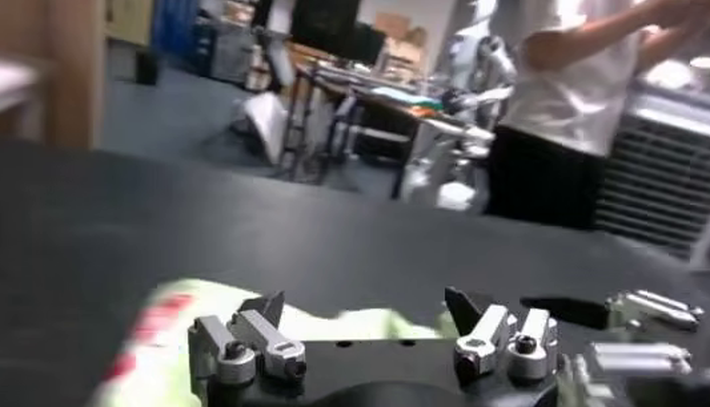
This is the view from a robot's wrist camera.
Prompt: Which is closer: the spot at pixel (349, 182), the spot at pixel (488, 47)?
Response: the spot at pixel (488, 47)

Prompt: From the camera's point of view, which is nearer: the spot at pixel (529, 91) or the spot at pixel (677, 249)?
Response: the spot at pixel (529, 91)

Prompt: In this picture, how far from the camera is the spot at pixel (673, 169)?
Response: ~1.26m

